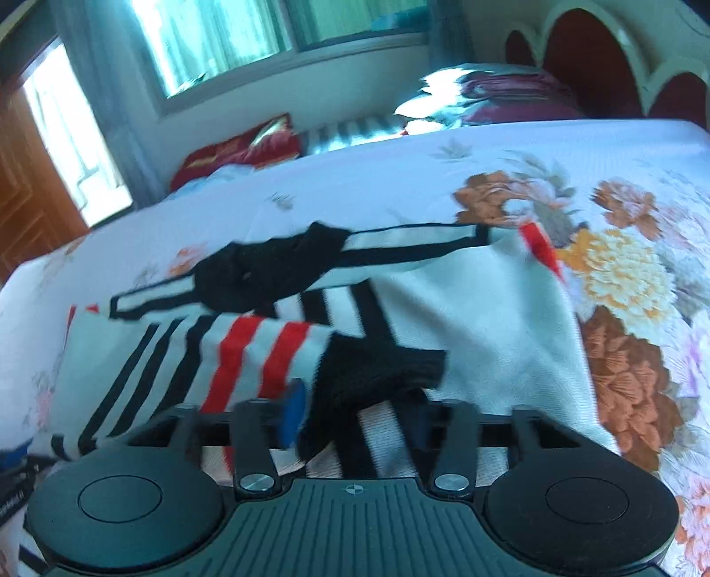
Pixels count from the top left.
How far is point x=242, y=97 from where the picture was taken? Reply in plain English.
Around 148 cm.
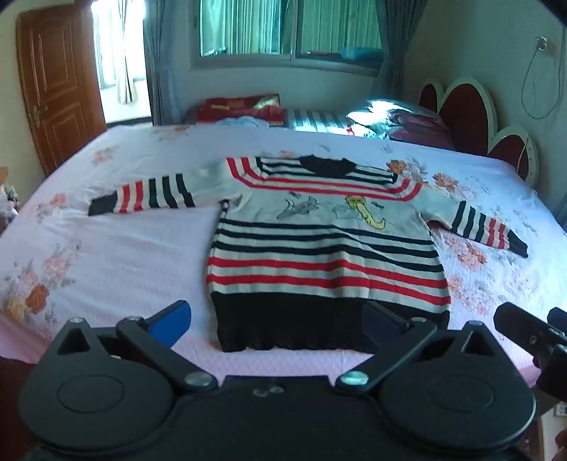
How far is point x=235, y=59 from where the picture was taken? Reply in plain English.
Around 182 cm.
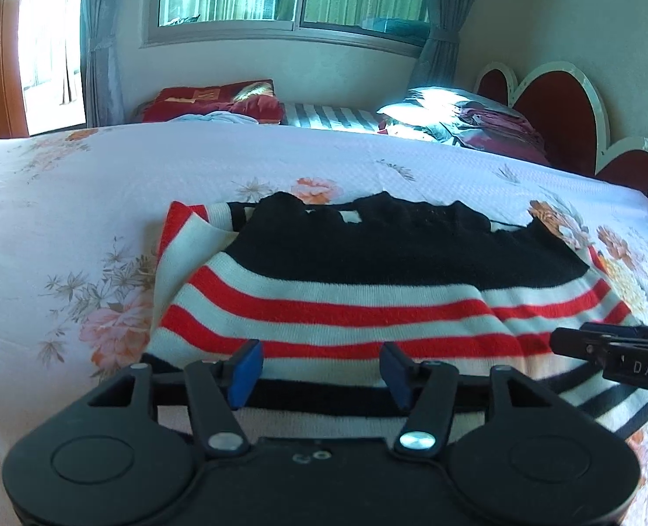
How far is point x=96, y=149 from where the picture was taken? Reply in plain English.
Around 38 cm.
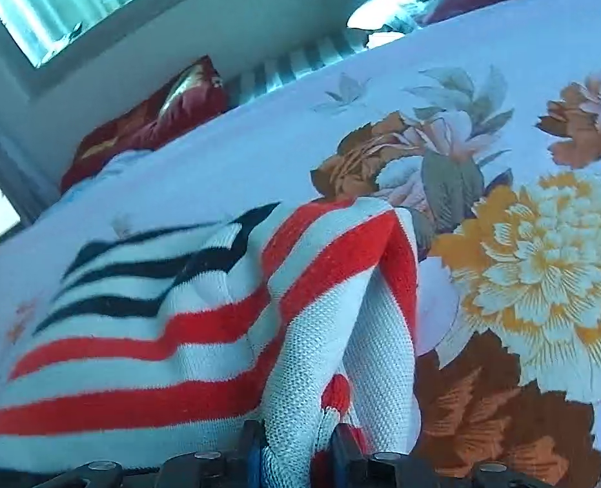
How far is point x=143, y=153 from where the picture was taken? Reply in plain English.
Around 107 cm.
